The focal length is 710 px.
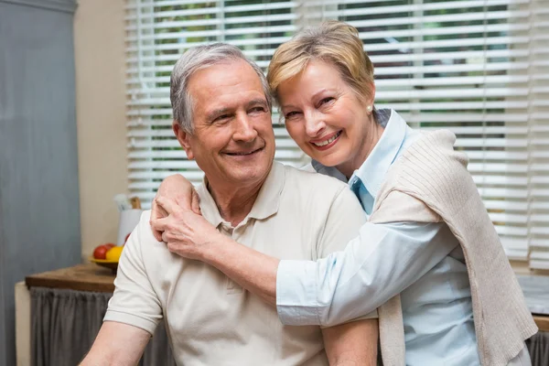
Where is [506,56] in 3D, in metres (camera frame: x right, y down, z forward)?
(0.95, -0.52, 2.92)

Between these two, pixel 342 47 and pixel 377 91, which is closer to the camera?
pixel 342 47

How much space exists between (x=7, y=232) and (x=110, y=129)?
77 centimetres

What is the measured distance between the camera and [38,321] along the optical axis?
124 inches

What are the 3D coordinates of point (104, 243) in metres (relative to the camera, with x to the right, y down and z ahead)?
(-0.88, 0.31, 3.68)

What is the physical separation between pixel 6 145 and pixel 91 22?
2.70 ft

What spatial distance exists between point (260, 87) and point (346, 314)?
1.84ft

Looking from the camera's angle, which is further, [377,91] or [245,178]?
[377,91]

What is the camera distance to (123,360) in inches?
66.0

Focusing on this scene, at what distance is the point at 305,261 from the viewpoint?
1540 millimetres

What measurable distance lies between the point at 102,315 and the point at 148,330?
1.34 m

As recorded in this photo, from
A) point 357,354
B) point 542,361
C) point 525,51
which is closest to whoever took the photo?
point 357,354

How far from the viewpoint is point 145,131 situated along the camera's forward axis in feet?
11.9

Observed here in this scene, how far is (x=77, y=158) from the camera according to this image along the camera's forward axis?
12.2ft

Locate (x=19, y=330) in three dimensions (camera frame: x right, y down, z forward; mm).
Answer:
(-1165, 675, 3260)

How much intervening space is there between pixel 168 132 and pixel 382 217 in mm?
2241

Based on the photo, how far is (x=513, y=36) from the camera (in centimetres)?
296

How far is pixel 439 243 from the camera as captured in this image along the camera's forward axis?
5.16 feet

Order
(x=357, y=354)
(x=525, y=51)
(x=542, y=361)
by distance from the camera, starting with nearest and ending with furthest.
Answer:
1. (x=357, y=354)
2. (x=542, y=361)
3. (x=525, y=51)

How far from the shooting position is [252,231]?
1.73 m

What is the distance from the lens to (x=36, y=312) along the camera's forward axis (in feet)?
10.4

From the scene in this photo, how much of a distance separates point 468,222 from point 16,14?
2528 mm

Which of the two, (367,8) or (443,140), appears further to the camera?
(367,8)
